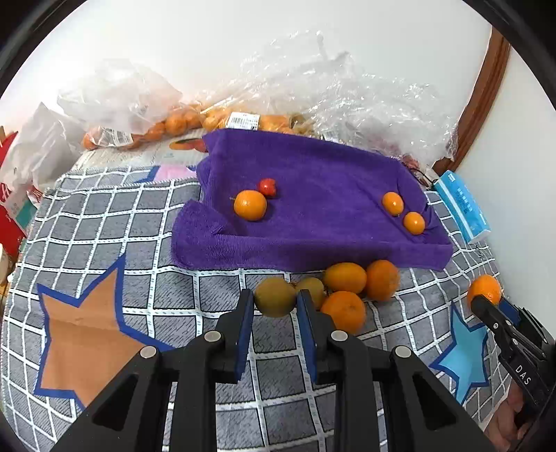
Query: What's the depth to the purple towel in metres? Digits only.
Result: 0.255
Query: Judging by the image, how wide do you think the small greenish-yellow fruit at [275, 295] is in metres? Digits only.
Result: 0.024
Query: Which of the big orange at [344, 306] and the blue tissue pack is at the front, depth-wise?
Result: big orange
